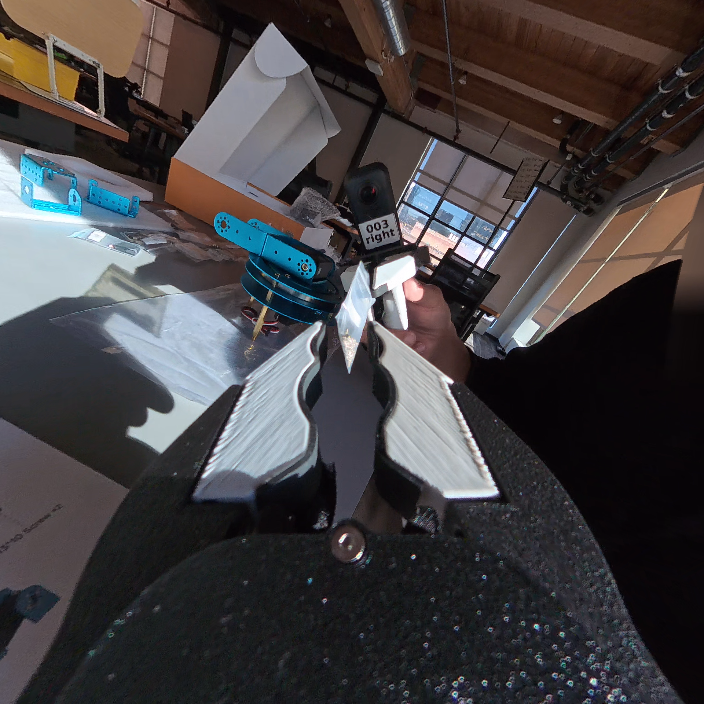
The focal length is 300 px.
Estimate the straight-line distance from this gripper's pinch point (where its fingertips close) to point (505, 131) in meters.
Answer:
6.635

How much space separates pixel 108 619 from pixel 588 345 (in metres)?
0.425

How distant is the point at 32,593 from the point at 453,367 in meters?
0.378

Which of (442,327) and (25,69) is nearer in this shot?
(442,327)

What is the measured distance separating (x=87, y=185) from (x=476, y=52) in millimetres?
5303

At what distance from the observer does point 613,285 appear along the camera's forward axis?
10.794ft

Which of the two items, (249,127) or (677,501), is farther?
(249,127)

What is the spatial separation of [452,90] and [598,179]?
254.3 centimetres

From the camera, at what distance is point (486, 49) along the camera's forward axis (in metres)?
3.753

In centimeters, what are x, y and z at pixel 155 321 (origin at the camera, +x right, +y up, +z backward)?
(-17.7, 2.8, -26.6)

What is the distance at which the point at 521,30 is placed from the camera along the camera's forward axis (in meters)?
3.405

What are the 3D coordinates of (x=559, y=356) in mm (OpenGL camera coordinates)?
(259, -6, -368)

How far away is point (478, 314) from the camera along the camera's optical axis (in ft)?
8.909

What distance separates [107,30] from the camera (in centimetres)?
96.8

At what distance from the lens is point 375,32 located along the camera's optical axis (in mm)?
3741

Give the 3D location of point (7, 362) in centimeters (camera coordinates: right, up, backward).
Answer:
(-20.0, -0.6, -17.2)

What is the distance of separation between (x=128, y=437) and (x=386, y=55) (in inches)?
226.90

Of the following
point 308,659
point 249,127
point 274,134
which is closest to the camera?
point 308,659

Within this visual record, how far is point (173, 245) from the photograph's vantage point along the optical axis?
0.427 metres

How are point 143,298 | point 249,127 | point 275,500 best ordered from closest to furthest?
point 275,500, point 143,298, point 249,127

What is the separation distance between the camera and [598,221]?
14.806 feet

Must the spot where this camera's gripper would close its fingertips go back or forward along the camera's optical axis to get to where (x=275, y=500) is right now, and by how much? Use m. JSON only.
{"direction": "back", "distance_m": 0.088}

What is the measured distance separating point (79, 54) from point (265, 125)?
860 mm

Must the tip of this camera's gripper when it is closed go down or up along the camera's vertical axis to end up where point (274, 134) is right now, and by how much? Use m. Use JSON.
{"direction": "up", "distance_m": 0.535}

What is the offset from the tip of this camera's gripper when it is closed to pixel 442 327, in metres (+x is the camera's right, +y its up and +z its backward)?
(0.103, 0.013, -0.184)

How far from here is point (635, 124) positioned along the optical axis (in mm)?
3249

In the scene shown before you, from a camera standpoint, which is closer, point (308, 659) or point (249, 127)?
point (308, 659)
